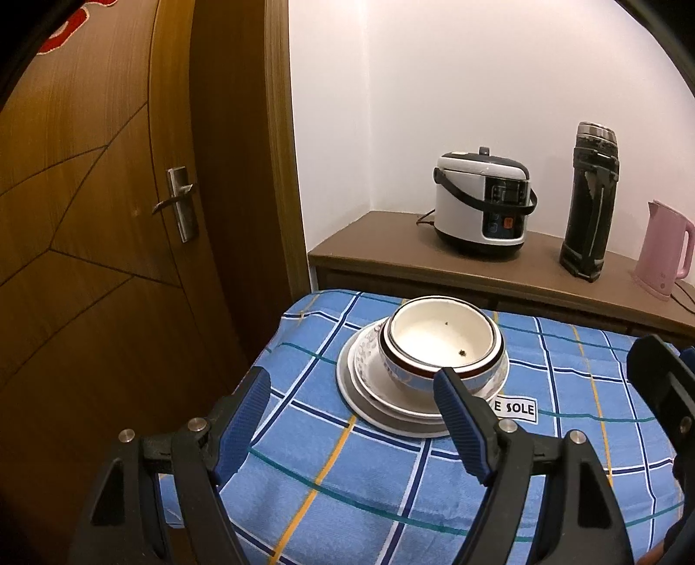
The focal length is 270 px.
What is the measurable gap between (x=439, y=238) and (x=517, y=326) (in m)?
0.299

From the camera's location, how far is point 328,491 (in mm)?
190

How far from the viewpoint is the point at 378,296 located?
46.9 cm

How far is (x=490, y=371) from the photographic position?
0.199 meters

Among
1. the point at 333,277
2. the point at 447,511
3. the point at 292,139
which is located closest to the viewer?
the point at 447,511

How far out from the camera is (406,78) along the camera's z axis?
0.584 meters

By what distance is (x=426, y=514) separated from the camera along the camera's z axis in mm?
163

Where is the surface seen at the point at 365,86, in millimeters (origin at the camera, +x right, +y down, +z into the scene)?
(47, -643, 618)

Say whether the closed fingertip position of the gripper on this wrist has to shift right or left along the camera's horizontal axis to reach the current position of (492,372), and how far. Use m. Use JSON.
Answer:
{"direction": "right", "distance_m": 0.124}

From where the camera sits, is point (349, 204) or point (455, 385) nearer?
point (455, 385)

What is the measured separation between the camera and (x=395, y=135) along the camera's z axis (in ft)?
2.289

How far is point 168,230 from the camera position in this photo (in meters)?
0.422

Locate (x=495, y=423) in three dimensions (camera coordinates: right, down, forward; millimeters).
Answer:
(48, 41, 71)

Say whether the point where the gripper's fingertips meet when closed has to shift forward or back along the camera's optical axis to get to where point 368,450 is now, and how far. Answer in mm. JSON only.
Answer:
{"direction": "forward", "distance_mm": 98}

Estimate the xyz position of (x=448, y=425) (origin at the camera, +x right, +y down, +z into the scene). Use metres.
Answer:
(0.039, 0.050, 0.092)

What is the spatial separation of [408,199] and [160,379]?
0.834 meters

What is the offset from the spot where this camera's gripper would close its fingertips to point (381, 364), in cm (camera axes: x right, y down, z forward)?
(3.6, 3.9, 16.6)

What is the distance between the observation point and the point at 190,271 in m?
0.494

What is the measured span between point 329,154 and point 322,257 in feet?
0.790

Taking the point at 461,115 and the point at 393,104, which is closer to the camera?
the point at 461,115

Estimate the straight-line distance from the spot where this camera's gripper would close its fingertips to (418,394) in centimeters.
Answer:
11.9

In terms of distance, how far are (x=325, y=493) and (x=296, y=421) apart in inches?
3.55

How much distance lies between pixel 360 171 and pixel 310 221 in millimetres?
305

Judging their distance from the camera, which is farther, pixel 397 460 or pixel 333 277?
pixel 333 277

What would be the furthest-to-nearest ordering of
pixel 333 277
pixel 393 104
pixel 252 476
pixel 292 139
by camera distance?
pixel 393 104, pixel 333 277, pixel 292 139, pixel 252 476

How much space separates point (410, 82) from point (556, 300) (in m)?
0.706

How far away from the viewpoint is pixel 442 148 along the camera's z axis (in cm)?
66.6
